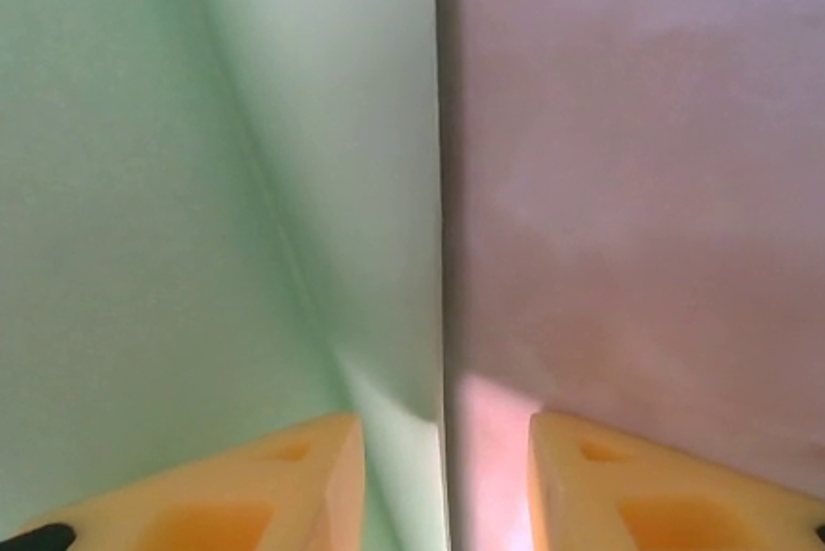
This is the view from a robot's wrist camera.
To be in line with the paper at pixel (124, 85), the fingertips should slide 1.3 inches left.
